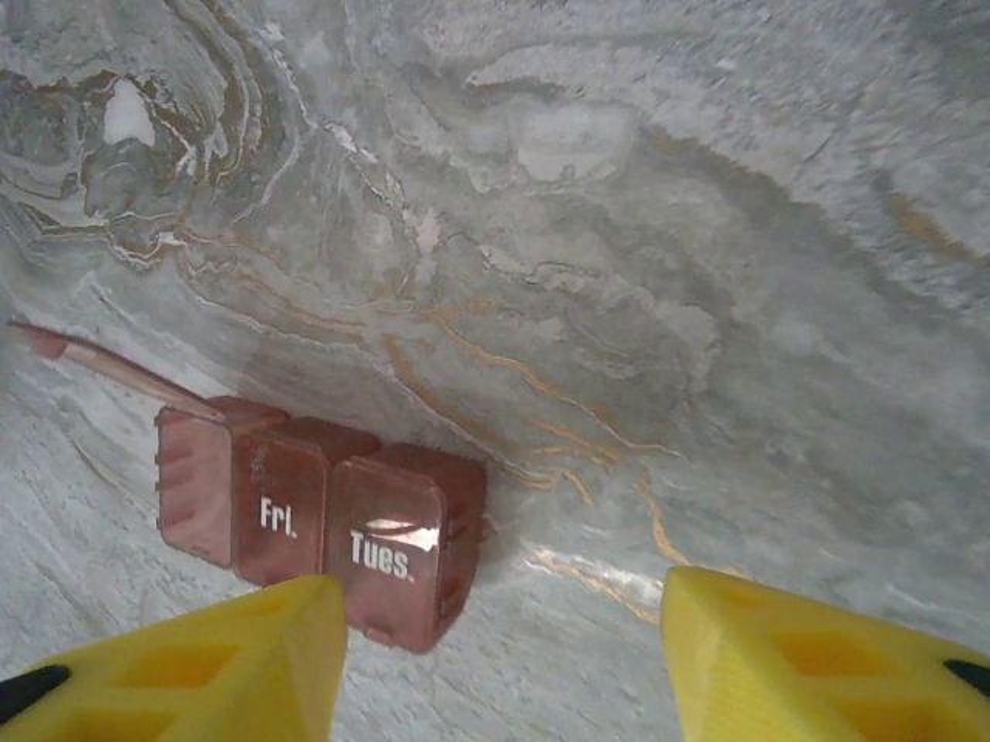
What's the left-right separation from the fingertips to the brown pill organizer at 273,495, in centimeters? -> Should be 5.2cm to the left.
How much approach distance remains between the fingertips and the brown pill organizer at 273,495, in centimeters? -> Approx. 4.3cm.
